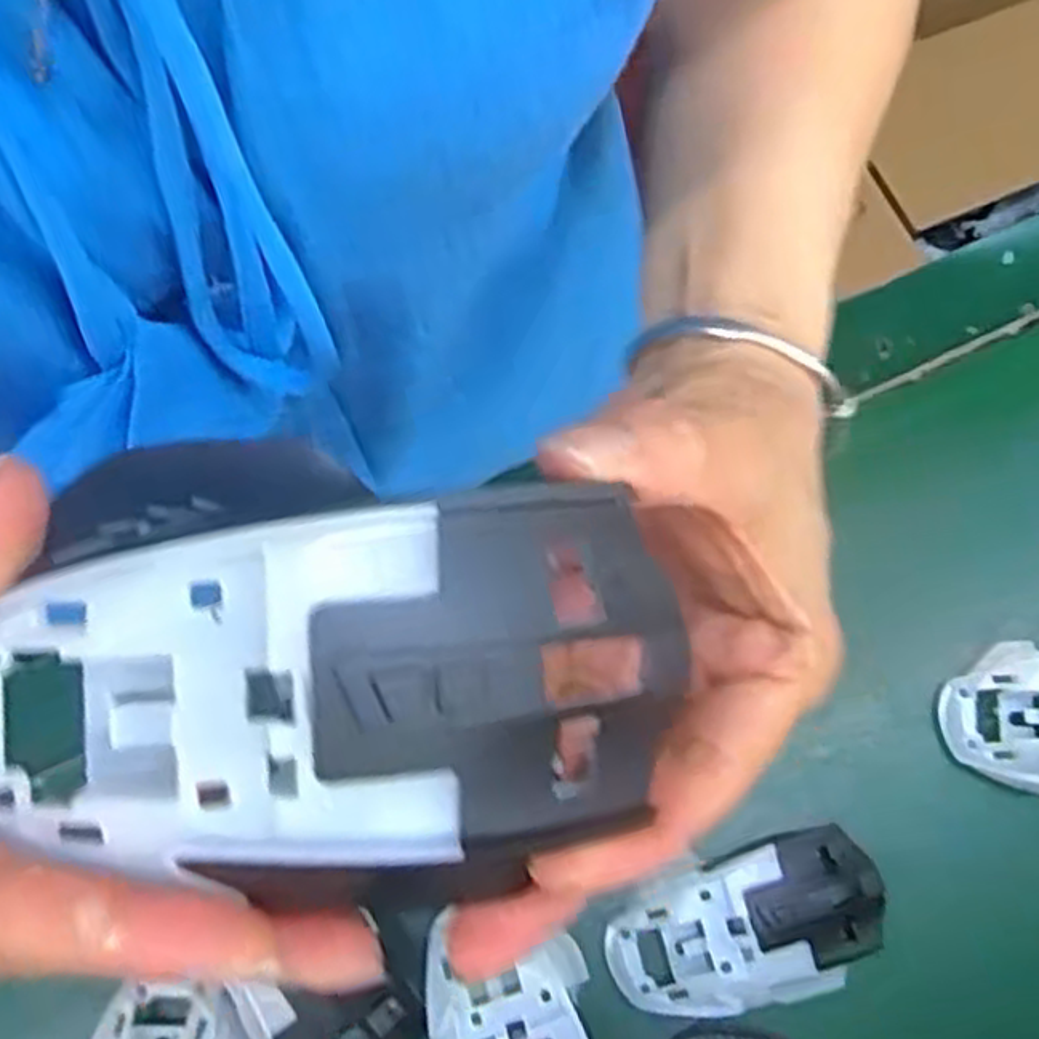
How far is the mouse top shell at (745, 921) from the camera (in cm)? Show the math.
Endpoints: (608, 970), (884, 891)
Actual size ≈ 11.9 cm
Size in pixels = sqrt((884 - 608)^2 + (970 - 891)^2) = 287 px
Focal length ≈ 1070 px
Depth = focal length * actual size / size in pixels = 1070 * 11.9 / 287 = 44.4 cm
